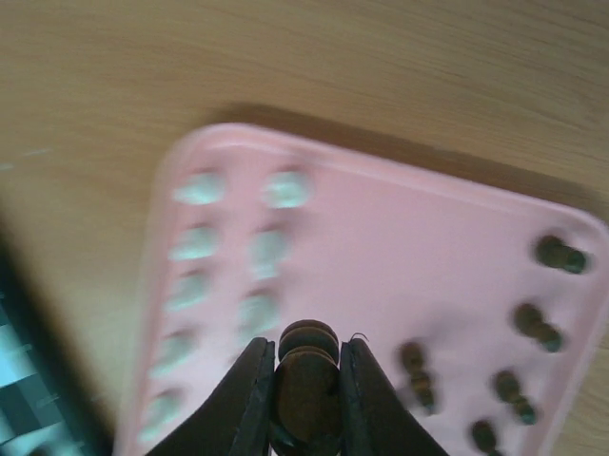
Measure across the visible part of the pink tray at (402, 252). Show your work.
Physical size ≈ 23.1 cm
Edges: (146, 284), (591, 353)
Size in pixels = √((591 − 146)² + (353 − 284)²) = 450 px
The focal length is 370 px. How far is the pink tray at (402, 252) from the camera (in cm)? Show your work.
Distance = focal length × physical size / size in pixels = 370 × 23.1 / 450 = 19.0 cm
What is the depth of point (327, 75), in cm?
17.8
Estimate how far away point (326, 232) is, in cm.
19.0
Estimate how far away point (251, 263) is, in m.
0.195
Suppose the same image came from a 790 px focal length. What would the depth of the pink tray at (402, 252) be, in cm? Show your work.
Distance = focal length × physical size / size in pixels = 790 × 23.1 / 450 = 40.6 cm
